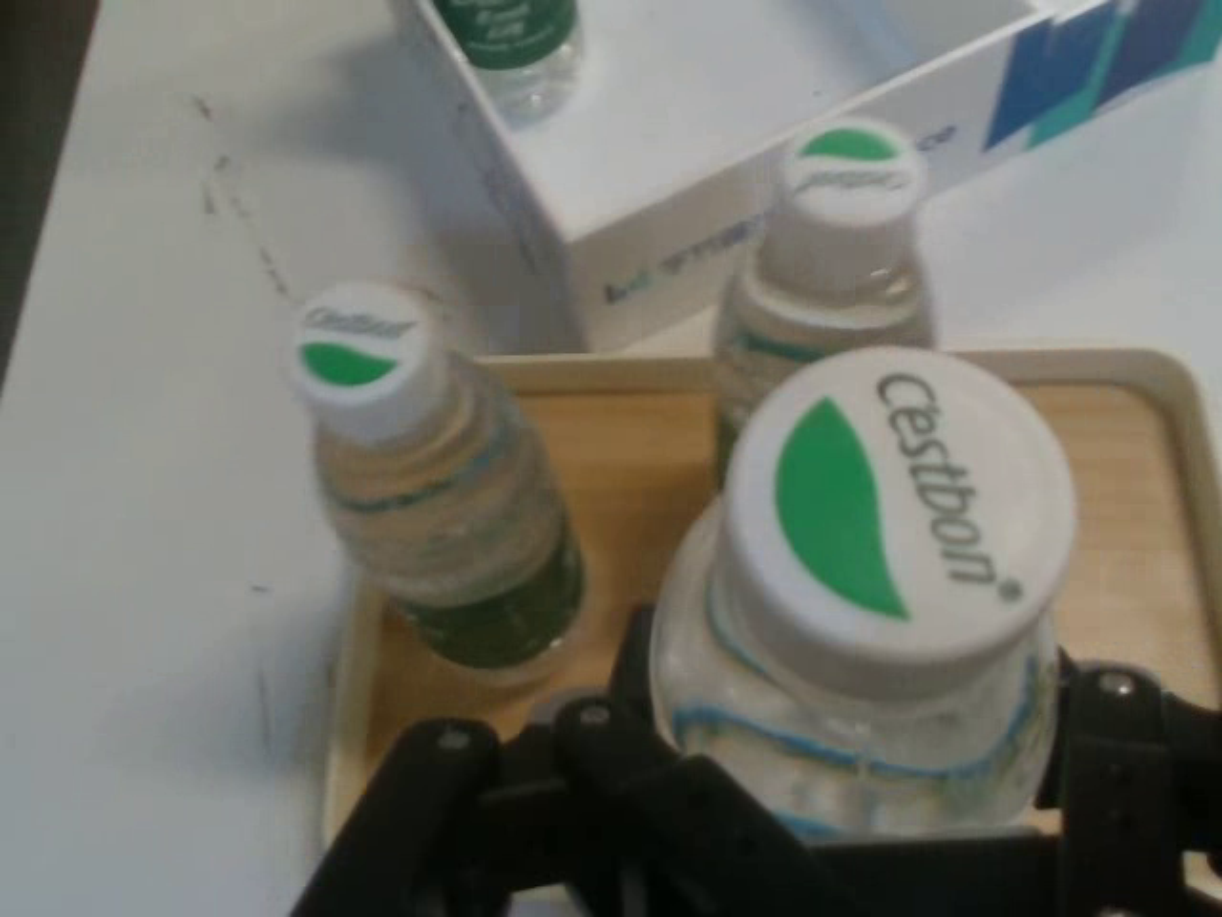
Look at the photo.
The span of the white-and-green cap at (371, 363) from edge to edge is 3.3 centimeters.
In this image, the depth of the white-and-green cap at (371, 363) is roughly 24.3 centimeters.
